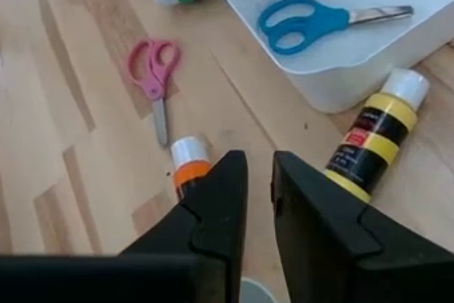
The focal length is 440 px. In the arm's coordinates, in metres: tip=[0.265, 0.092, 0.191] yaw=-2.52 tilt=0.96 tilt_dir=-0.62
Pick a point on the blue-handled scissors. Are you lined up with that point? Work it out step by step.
Blue-handled scissors: at (330, 19)
Going straight down, the gripper lands at: (374, 274)
Gap right in the image ≈ 0.000 m
Gap up in the image ≈ 0.193 m
Image right, in the arm's axes = (cos(yaw), sin(yaw)) = (cos(-2.52), sin(-2.52)) = (-0.813, -0.582)
Image up, in the arm's axes = (-sin(yaw), cos(yaw)) = (0.582, -0.813)
Move = gap right × image right + gap up × image up = 0.000 × (-0.813, -0.582) + 0.193 × (0.582, -0.813) = (0.112, -0.157) m
Target = tip + move = (0.265, 0.092) + (0.112, -0.157) = (0.377, -0.065) m
Length of the move = √(0.112² + (-0.157)²) = 0.193 m
Lined up (within 0.02 m)? 0.193 ≥ 0.02, so no
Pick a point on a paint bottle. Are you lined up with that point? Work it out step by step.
Paint bottle: at (362, 158)
Going straight down, the gripper lands at: (374, 274)
Gap right in the image ≈ 0.008 m (measured in the arm's xy plane; from this camera angle, the point appears left of the landing spot)
Gap up in the image ≈ 0.064 m
Image right, in the arm's axes = (cos(yaw), sin(yaw)) = (cos(-2.52), sin(-2.52)) = (-0.813, -0.582)
Image up, in the arm's axes = (-sin(yaw), cos(yaw)) = (0.582, -0.813)
Move = gap right × image right + gap up × image up = 0.008 × (-0.813, -0.582) + 0.064 × (0.582, -0.813) = (0.031, -0.057) m
Target = tip + move = (0.265, 0.092) + (0.031, -0.057) = (0.296, 0.035) m
Length of the move = √(0.031² + (-0.057)²) = 0.065 m
Lined up (within 0.02 m)? 0.065 ≥ 0.02, so no
